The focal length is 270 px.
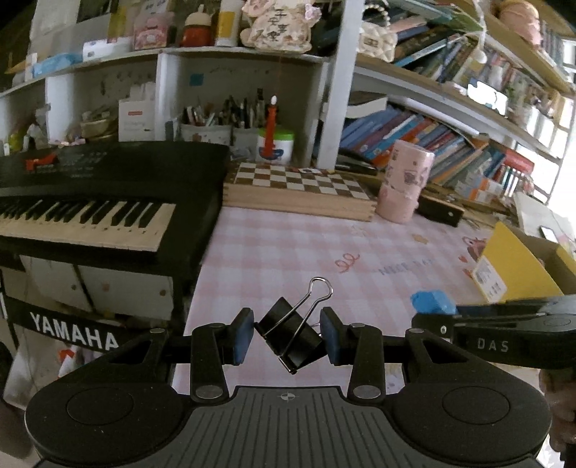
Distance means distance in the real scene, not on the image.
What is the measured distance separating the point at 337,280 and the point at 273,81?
0.661 metres

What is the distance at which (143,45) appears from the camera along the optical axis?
435 millimetres

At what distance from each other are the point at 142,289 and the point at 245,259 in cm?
68.2

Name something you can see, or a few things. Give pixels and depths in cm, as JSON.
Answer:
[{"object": "black binder clip", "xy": [288, 333], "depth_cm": 13.5}]

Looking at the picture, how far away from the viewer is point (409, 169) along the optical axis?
466mm

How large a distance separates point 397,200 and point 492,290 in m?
0.256

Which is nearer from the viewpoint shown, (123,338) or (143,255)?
(143,255)

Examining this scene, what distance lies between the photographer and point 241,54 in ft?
1.726

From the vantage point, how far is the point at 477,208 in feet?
2.280

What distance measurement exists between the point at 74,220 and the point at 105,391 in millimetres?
437

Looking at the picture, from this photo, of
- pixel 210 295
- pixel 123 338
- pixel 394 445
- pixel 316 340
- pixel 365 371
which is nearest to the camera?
pixel 394 445

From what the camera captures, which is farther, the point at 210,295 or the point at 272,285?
the point at 272,285

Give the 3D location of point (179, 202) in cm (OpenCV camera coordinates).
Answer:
(-17.8, -7.3, 40.5)

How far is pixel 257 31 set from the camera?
395mm

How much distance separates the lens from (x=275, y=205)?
475 millimetres

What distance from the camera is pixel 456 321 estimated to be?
0.139 meters

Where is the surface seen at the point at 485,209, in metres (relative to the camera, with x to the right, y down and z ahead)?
(0.633, -0.124, 0.695)

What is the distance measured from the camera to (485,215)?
67.5 centimetres
